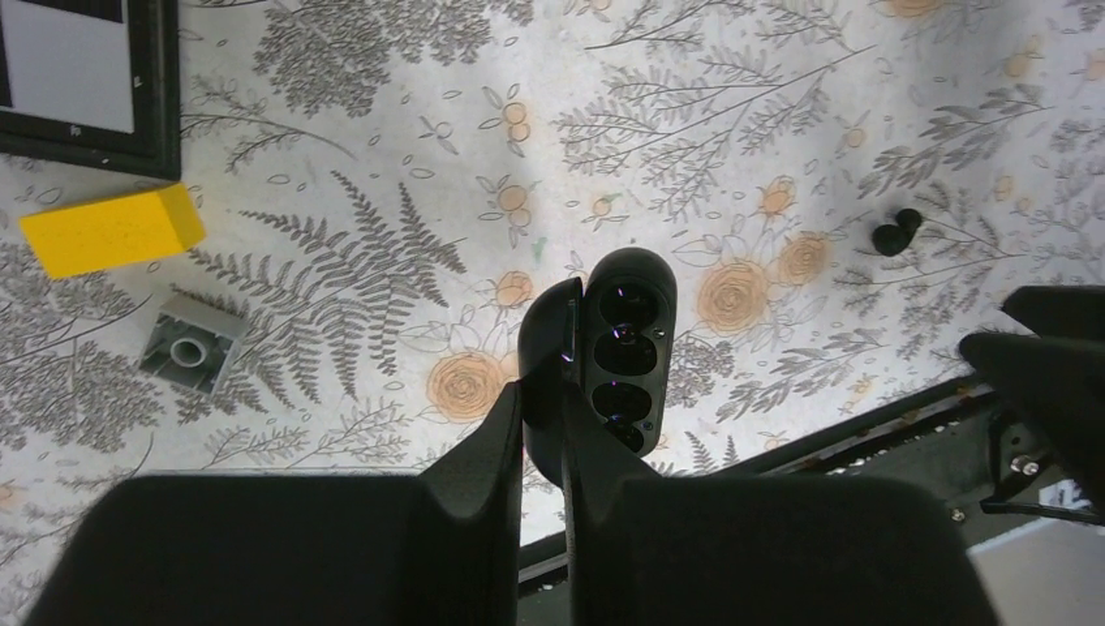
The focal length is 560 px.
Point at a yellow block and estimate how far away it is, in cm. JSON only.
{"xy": [140, 227], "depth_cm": 21.1}
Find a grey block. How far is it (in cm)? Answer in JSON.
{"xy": [197, 335], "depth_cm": 23.4}
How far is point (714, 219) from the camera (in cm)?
27.9
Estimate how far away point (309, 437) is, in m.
0.283
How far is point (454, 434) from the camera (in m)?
0.297
